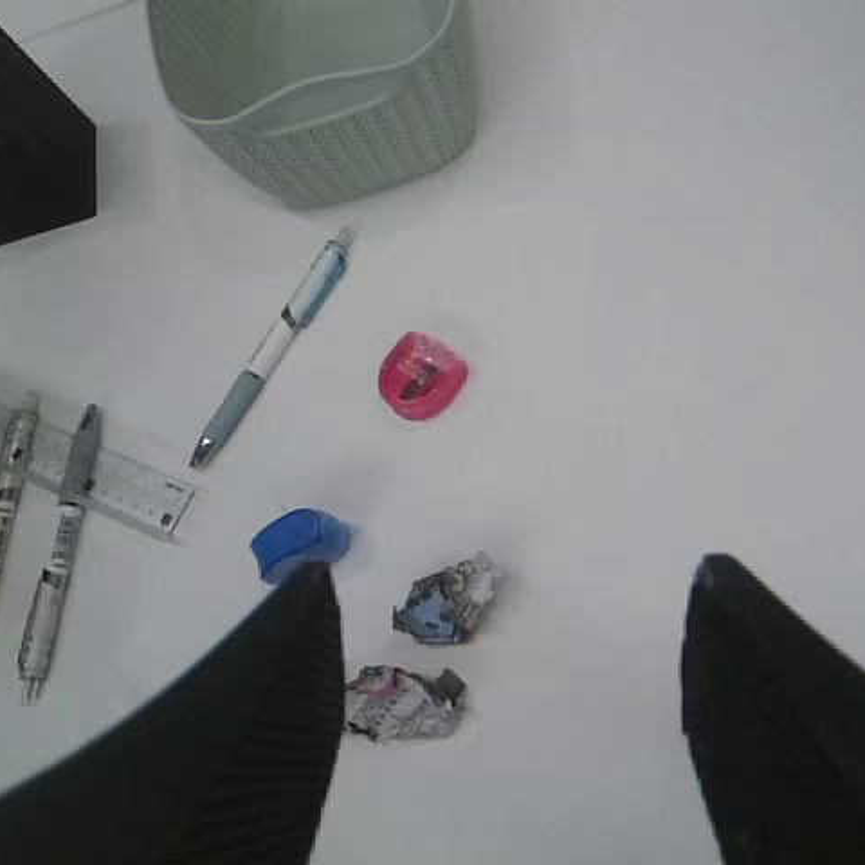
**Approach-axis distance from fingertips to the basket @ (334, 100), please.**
Approx. 33.4 cm.

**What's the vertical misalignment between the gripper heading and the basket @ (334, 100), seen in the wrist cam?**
Target offset 2.9 cm up.

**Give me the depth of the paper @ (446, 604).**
I'd estimate 39.0 cm.

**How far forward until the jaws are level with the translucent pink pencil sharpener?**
29.7 cm in the pointing direction.

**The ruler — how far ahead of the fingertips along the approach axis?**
29.8 cm in the pointing direction.

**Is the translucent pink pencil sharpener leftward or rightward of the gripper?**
Easy: left.

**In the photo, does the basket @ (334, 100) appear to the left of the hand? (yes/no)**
Yes.

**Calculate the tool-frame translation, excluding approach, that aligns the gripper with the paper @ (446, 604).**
The gripper should go 2.3 cm to the left and 17.1 cm down.

